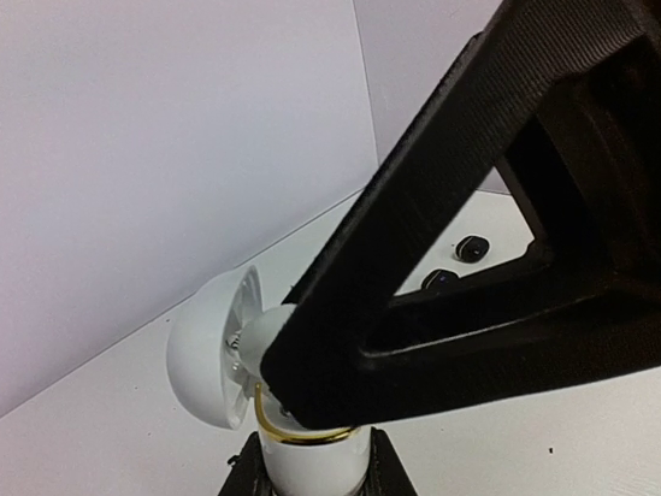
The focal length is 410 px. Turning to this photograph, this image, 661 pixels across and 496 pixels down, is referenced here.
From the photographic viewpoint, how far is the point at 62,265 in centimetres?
49.9

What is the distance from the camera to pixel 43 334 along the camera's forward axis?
1.614 ft

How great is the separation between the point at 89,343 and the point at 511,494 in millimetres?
596

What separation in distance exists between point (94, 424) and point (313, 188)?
60.8cm

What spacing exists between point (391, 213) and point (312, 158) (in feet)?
2.61

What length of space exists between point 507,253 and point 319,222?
378 mm

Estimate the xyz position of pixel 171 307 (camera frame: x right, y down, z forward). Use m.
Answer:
(-0.269, 0.102, 0.655)

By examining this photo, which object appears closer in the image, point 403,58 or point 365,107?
point 403,58

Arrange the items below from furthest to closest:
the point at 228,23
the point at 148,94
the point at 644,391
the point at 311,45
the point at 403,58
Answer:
1. the point at 403,58
2. the point at 311,45
3. the point at 228,23
4. the point at 148,94
5. the point at 644,391

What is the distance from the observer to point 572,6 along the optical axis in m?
0.04

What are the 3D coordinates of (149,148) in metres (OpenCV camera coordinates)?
(-0.271, -0.149, 0.563)

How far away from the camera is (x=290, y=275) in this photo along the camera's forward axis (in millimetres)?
659

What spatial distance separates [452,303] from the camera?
0.278ft

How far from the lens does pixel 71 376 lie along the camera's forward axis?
1.650ft

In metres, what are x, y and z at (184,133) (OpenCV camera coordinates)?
(-0.230, -0.181, 0.601)

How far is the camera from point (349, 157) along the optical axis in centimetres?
91.5

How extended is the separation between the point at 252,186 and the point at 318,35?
0.34 m

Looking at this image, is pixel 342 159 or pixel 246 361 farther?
pixel 342 159

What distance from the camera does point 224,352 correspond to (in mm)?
71

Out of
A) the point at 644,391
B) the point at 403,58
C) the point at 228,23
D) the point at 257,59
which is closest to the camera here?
the point at 644,391

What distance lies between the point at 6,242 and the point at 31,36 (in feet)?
0.91

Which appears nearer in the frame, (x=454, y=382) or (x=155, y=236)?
(x=454, y=382)

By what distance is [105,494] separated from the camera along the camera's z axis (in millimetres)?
327
